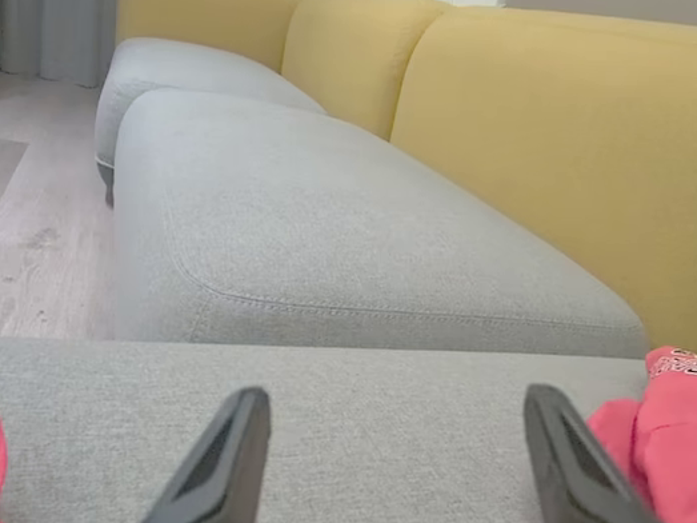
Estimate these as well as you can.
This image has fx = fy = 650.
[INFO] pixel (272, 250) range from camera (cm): 62
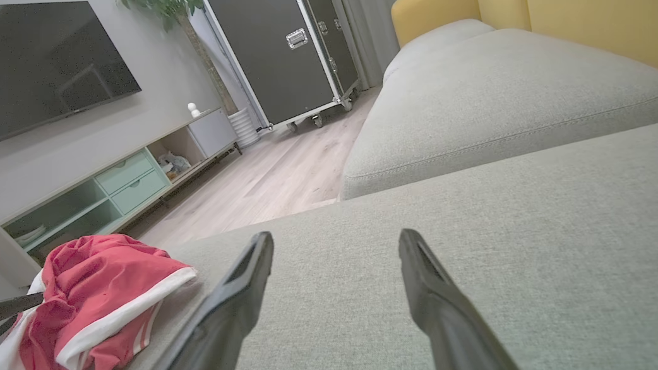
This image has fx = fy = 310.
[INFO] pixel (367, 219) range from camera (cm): 34
